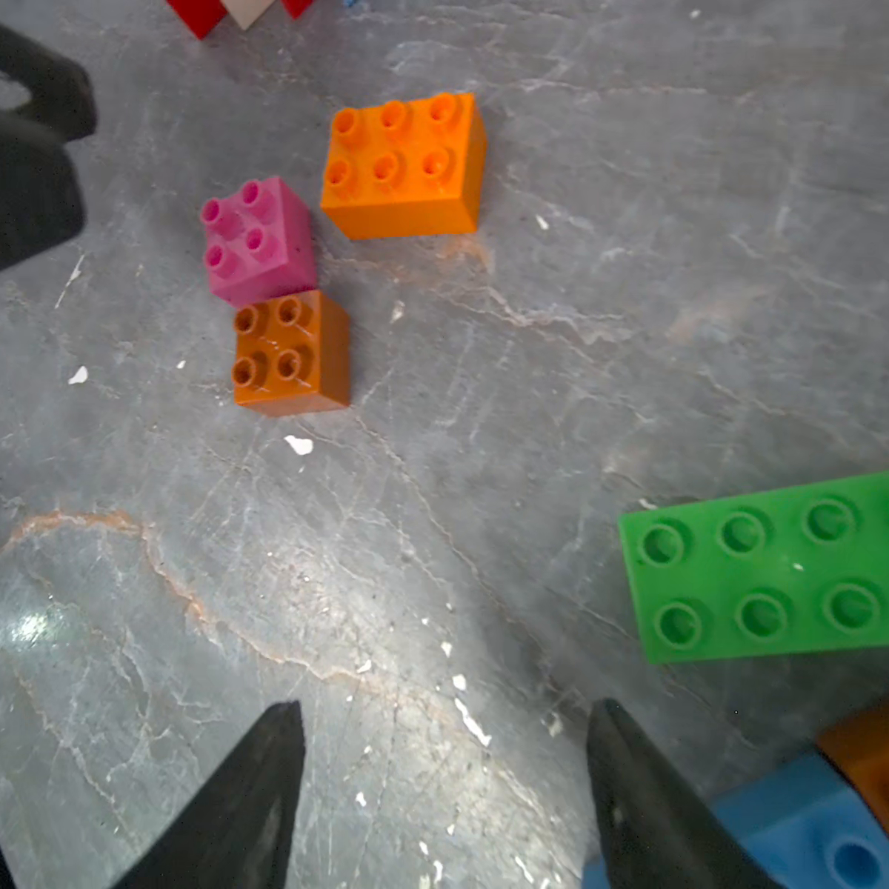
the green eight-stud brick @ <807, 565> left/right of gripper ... right
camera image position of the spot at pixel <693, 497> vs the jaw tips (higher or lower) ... higher
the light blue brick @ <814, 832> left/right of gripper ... right
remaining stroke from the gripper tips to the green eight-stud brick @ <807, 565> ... 21 millimetres
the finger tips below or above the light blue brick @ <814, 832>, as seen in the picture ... above
